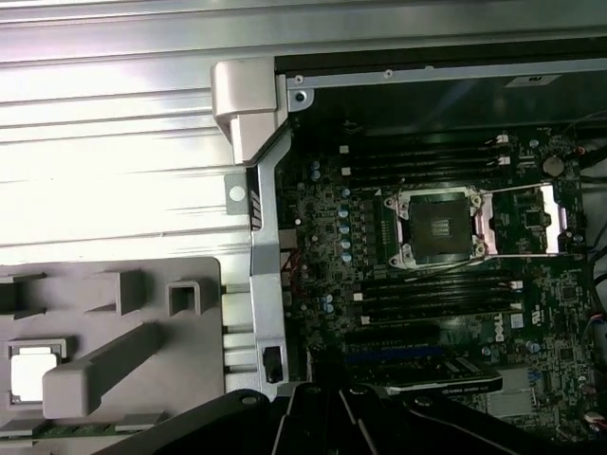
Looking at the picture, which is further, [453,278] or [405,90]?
[453,278]

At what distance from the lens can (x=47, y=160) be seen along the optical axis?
0.37 m

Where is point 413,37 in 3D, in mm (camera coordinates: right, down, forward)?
(112, -197, 372)

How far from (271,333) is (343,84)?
0.466ft

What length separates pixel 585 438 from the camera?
0.36 meters

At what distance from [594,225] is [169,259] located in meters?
0.42

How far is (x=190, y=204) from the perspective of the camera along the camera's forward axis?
1.218ft

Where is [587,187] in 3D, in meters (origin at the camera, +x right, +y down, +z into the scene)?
(0.286, -0.048, 0.372)

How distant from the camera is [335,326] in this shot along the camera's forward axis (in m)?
0.35

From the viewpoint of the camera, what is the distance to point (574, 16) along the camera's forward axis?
0.37 m

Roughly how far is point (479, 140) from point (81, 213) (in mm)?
395

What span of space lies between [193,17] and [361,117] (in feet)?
0.70

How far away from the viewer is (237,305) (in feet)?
1.21

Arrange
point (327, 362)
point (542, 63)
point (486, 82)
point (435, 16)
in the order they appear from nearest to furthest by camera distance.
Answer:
point (327, 362)
point (542, 63)
point (486, 82)
point (435, 16)

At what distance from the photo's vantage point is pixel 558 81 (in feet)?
0.82

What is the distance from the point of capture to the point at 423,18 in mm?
372

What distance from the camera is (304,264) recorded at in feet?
1.12

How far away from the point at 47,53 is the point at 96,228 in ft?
0.60

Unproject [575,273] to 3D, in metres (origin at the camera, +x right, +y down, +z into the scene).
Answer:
(0.264, 0.038, 0.359)

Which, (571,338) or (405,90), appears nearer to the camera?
(405,90)

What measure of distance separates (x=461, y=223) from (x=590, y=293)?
140 millimetres

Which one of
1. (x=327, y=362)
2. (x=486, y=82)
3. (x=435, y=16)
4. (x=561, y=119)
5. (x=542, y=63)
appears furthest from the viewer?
(x=435, y=16)

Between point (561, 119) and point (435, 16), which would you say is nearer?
point (561, 119)
